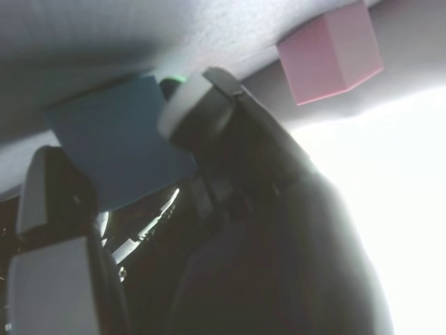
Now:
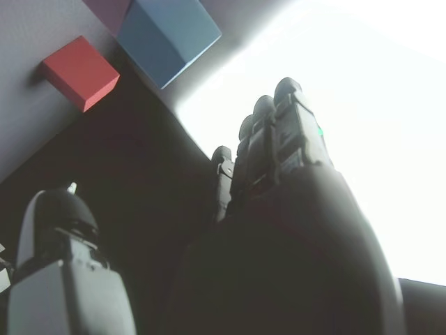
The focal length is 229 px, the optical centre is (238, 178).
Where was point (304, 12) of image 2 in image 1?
[414, 95]
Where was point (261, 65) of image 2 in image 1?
[355, 123]
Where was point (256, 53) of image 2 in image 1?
[355, 112]
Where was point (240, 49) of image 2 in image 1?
[341, 106]
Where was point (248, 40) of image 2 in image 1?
[352, 101]
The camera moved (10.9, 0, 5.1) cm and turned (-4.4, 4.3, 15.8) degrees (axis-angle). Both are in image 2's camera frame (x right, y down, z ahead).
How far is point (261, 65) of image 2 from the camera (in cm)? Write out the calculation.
Match in image 1: (355, 123)
Lens distortion: small
Corrected for the turn = (355, 123) rotated by (4.4, -4.3, -15.8) degrees = (316, 79)
Disparity in x = 316 − 261 = 55 px
Pixels from centre = 316 − 238 = 78 px
Depth = (focal length × move right − pixels from centre × move ahead) ÷ disparity = (229 × 10.9 − 78 × 5.1) ÷ 55 = (2496.1 − 397.8) ÷ 55 = 2098.3 ÷ 55 = 38.2 cm
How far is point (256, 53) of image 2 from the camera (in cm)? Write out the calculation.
Match in image 1: (355, 112)
Lens distortion: small
Corrected for the turn = (355, 112) rotated by (4.4, -4.3, -15.8) degrees = (313, 68)
Disparity in x = 313 − 256 = 57 px
Pixels from centre = 313 − 238 = 75 px
Depth = (focal length × move right − pixels from centre × move ahead) ÷ disparity = (229 × 10.9 − 75 × 5.1) ÷ 57 = (2496.1 − 382.5) ÷ 57 = 2113.6 ÷ 57 = 37.1 cm
